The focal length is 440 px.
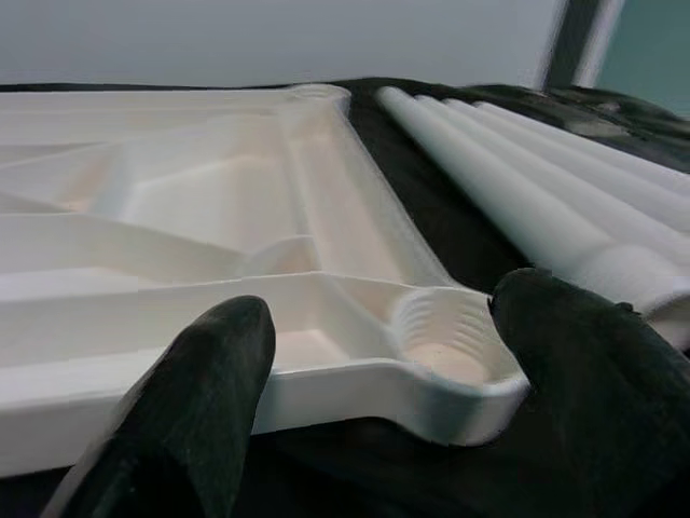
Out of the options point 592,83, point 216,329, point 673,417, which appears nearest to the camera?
point 673,417

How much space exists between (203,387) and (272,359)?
0.037 meters

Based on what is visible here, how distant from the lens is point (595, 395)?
0.069 m

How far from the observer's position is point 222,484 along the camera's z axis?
0.225 ft

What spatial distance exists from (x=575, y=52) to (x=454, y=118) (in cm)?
54.4

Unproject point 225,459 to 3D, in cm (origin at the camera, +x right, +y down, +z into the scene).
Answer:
(-2.0, 3.2, 7.1)

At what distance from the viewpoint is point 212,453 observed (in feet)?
0.219

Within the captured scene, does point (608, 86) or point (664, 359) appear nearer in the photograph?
point (664, 359)

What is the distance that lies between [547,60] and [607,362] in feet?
2.755

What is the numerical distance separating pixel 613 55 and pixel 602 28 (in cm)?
7.9

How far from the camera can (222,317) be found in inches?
3.29

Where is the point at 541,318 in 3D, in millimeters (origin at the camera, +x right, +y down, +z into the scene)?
(37, 11, 84)

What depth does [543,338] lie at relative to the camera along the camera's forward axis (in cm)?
8.3

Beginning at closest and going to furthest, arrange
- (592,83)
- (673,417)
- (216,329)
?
(673,417), (216,329), (592,83)

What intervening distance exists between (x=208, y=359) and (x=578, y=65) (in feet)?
2.996

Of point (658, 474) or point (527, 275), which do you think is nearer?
point (658, 474)

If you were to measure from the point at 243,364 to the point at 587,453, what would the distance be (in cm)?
5.9

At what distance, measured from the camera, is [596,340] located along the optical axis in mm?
71

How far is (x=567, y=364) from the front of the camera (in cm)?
7.6

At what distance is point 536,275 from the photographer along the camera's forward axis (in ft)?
0.313

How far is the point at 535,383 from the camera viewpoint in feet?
0.288

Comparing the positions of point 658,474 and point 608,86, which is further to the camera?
point 608,86

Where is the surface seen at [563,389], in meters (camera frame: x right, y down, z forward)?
(0.038, 0.023, 0.077)
